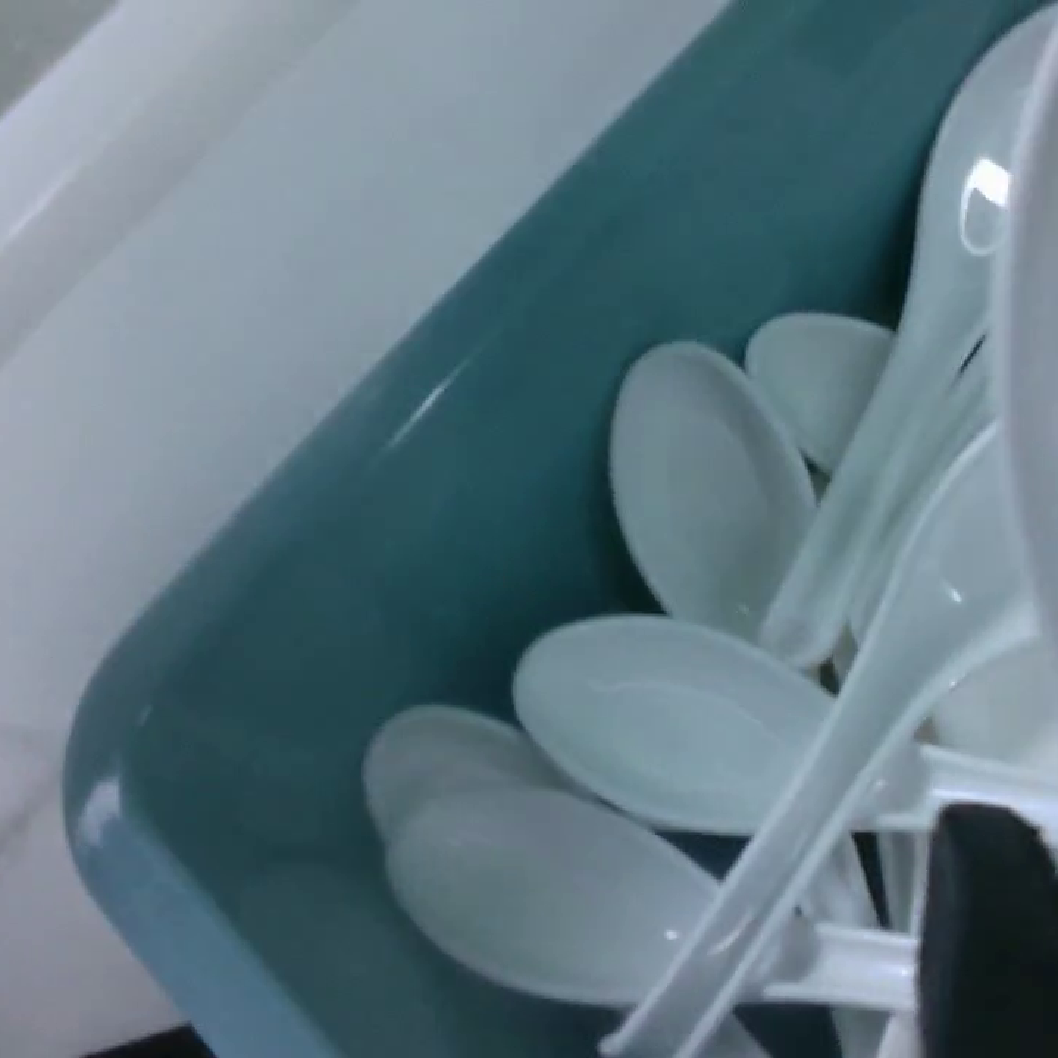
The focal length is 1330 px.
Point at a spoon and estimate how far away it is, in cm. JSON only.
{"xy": [711, 490], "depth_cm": 27.1}
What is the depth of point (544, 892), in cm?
25.2
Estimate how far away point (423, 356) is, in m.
0.233
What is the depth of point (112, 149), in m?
0.199
